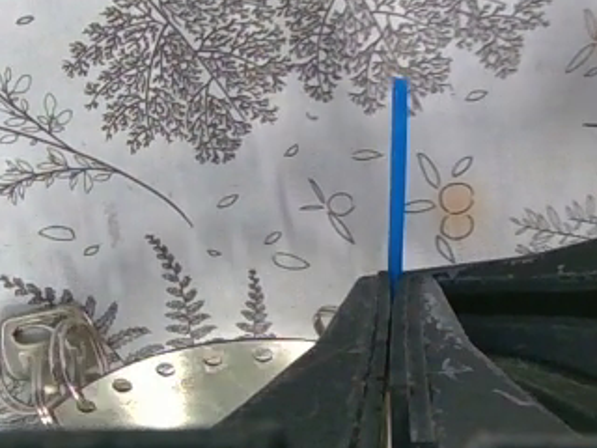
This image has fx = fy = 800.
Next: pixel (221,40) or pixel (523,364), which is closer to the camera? pixel (523,364)
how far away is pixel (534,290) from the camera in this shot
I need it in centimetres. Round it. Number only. 15
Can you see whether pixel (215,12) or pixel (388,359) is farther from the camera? pixel (215,12)
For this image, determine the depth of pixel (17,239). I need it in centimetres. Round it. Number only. 22
